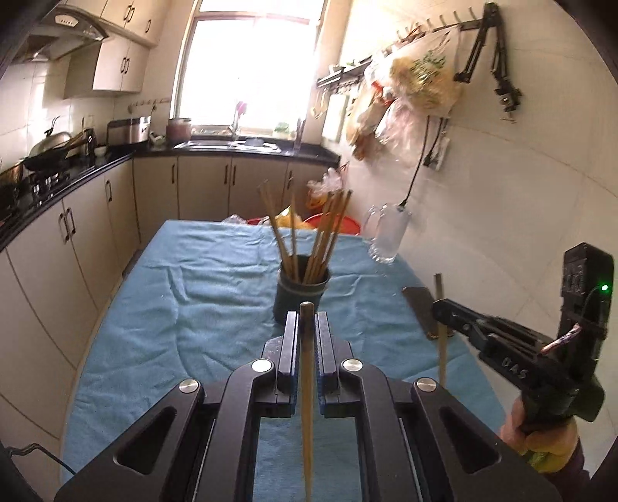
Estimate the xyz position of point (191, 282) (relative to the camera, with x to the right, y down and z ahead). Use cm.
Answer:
(-22.6, 4.9, 42.4)

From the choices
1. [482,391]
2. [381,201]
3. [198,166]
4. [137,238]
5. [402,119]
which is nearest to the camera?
[482,391]

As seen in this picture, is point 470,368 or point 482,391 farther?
point 470,368

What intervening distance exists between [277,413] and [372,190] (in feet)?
3.709

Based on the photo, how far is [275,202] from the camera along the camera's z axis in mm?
1583

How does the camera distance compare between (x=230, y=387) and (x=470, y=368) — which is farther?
(x=470, y=368)

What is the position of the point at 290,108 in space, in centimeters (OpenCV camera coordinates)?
(-14.8, -128.8, 176.3)

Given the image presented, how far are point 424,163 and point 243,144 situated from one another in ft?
4.266

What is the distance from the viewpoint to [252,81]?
1.568m

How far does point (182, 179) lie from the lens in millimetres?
1352

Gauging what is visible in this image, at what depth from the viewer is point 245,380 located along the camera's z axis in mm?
73

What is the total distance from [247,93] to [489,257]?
205.2 centimetres

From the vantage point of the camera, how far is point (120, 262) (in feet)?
3.970

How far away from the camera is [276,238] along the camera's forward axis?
1.151ft

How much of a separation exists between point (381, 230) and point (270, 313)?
383 millimetres

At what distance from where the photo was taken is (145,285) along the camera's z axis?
14.96 inches

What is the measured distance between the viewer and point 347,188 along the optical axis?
1358mm
